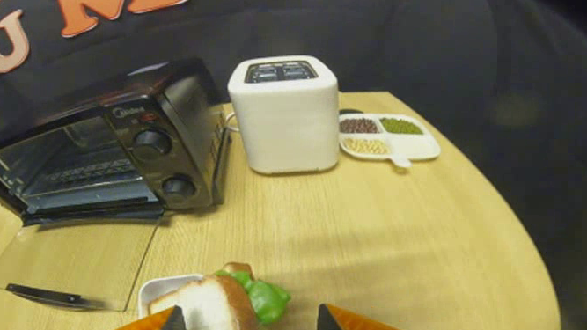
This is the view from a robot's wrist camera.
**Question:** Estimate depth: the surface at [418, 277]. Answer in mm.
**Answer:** 247

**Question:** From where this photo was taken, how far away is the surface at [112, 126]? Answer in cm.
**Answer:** 21.9

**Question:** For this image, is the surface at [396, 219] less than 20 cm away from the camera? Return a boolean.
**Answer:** False

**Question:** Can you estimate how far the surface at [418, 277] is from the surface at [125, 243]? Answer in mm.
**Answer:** 338

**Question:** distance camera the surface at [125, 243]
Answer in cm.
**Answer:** 29.8

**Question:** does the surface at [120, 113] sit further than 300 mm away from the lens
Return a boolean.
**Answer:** False

